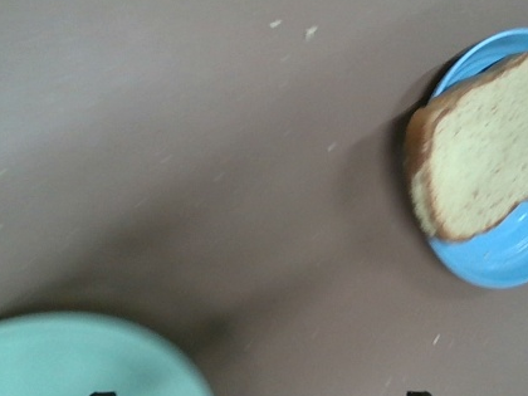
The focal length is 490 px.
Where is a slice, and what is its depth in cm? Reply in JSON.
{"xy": [475, 159], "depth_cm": 33.5}
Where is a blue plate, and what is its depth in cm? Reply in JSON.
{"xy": [509, 255], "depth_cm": 41.1}
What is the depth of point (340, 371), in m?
0.374
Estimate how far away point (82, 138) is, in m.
0.276
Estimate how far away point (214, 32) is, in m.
0.297
